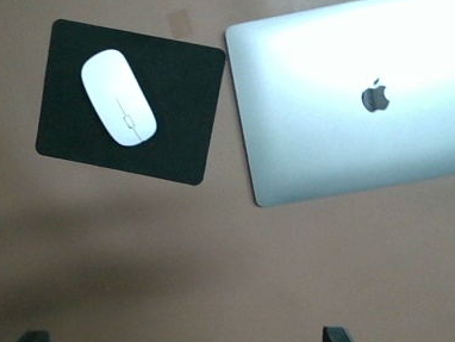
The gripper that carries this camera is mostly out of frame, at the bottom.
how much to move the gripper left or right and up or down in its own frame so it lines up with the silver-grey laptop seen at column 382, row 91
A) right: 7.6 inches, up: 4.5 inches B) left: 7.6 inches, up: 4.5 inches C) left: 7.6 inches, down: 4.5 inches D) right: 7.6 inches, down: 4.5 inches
A
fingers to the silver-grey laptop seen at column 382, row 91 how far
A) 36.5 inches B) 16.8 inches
B
